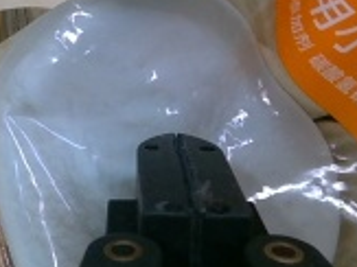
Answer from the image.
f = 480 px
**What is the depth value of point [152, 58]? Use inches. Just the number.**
4.8

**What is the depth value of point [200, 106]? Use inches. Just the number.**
4.9

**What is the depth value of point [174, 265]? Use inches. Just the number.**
3.0

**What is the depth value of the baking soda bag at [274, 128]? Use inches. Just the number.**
5.0

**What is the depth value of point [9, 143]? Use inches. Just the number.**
4.2

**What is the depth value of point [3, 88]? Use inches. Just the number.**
4.4

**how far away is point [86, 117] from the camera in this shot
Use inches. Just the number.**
4.6

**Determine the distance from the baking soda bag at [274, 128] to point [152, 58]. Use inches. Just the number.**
1.4

